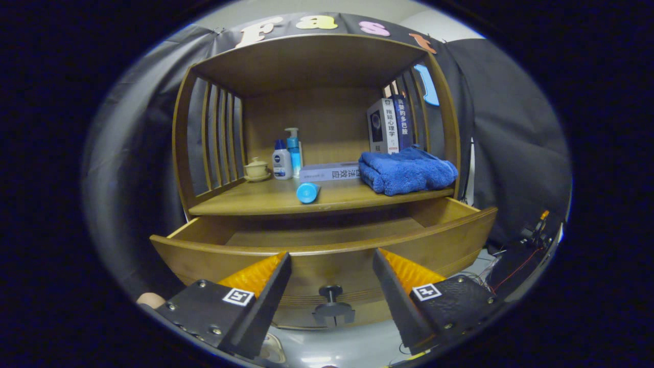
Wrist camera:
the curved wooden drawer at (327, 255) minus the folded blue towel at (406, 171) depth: -10.8 cm
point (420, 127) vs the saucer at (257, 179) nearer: point (420, 127)
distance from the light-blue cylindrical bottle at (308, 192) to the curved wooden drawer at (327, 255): 13.1 cm
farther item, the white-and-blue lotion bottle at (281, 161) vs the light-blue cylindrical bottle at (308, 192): the white-and-blue lotion bottle
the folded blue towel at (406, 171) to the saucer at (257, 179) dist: 43.0 cm
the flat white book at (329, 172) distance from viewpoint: 43.6 cm
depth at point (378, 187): 27.3 cm
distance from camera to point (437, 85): 23.1 cm
